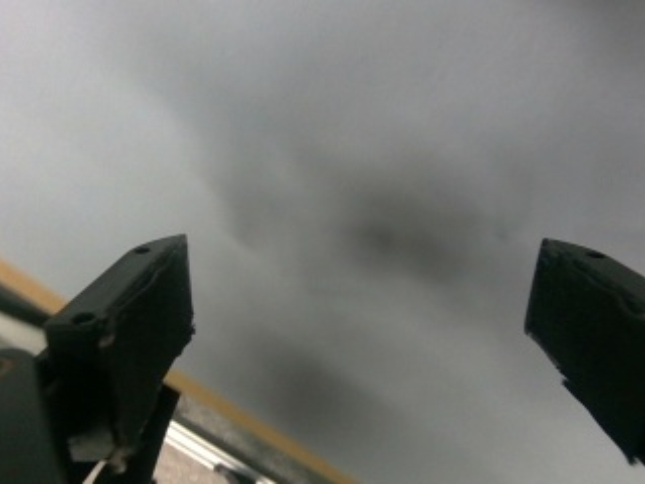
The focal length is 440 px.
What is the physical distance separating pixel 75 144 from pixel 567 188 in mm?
132

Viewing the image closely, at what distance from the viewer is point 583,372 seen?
82 mm

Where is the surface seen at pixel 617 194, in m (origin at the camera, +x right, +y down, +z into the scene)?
(0.076, -0.012, 0.114)

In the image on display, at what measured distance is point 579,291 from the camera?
0.271ft

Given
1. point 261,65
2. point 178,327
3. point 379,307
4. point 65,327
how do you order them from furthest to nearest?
point 379,307, point 261,65, point 178,327, point 65,327

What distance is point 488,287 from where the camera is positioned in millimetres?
130

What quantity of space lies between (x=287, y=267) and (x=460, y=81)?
69 millimetres

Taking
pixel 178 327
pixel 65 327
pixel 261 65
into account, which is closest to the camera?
pixel 65 327

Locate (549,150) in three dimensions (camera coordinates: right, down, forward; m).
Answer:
(0.056, -0.023, 0.110)

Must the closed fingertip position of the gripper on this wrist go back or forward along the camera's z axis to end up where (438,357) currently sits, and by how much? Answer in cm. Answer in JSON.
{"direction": "forward", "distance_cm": 3.1}

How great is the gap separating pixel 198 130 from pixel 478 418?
0.134m

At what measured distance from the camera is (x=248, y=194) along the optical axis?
12.1cm

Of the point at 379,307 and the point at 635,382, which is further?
the point at 379,307

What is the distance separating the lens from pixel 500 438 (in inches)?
6.30

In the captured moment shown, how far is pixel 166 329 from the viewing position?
7.7 cm

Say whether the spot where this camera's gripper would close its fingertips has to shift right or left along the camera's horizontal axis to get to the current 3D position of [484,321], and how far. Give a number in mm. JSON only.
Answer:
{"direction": "right", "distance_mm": 43}

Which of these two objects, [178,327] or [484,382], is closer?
[178,327]

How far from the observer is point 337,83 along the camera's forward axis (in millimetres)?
106

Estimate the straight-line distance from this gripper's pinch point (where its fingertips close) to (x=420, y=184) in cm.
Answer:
3.0

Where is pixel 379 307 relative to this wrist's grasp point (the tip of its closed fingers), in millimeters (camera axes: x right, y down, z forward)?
(11, 12, 24)

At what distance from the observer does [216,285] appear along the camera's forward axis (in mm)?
137

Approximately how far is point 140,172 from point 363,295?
0.243 feet

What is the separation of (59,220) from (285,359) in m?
0.084

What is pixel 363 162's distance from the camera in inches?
4.51

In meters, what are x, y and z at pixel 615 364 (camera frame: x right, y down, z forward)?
(0.049, 0.021, 0.074)

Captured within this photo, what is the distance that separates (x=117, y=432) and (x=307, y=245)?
0.076m

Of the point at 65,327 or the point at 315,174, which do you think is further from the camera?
the point at 315,174
